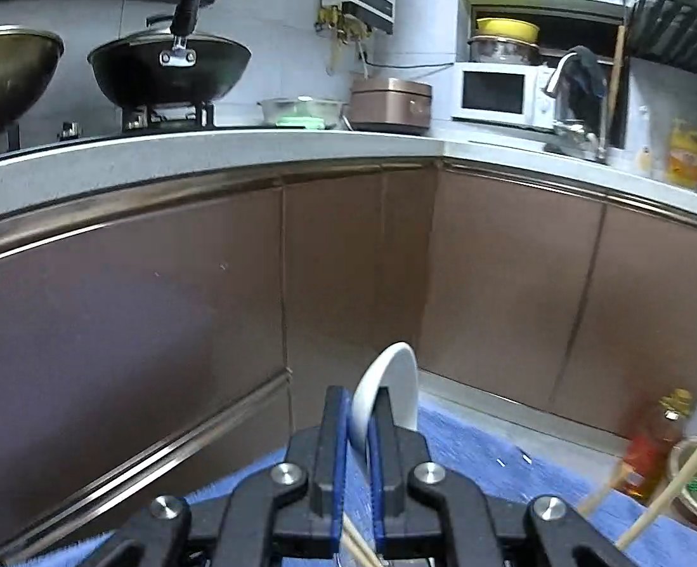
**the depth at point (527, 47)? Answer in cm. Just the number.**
121.9

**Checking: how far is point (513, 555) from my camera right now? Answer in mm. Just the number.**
61

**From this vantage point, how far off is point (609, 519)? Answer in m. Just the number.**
0.296

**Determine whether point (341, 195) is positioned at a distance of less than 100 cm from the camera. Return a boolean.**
True

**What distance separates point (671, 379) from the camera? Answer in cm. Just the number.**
75.2

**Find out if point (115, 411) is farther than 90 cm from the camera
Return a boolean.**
False

